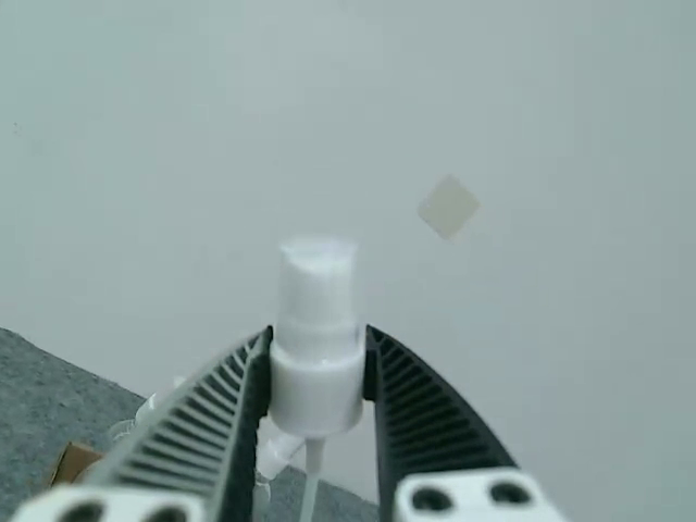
Query: How much is the distance from the surface at (545, 202) to the surface at (131, 42), in inches? Reply in plain English.
Result: The Euclidean distance from the surface at (545, 202) to the surface at (131, 42) measures 19.0 inches.
Query: Which object, the surface at (131, 42) or the surface at (318, 195), has more distance to the camera? Reply in plain English.
Result: Of the two, the surface at (131, 42) and the surface at (318, 195), the farther is the surface at (318, 195).
Query: Check whether the surface at (474, 482) lies at a greater depth than the surface at (477, 268). Write 1 for yes and 0 for no.
Result: 0
Query: What's the depth of the surface at (427, 297) in this frame, in inches? Reply in plain English.
Result: Seen from the camera, the surface at (427, 297) lies at a depth of 24.5 inches.
Query: quick q: the surface at (208, 385) under 6 inches from the cam? Write 1 for yes and 0 for no.
Result: 1
Query: Is the surface at (545, 202) less than 30 inches from the camera? Write 1 for yes and 0 for no.
Result: 1
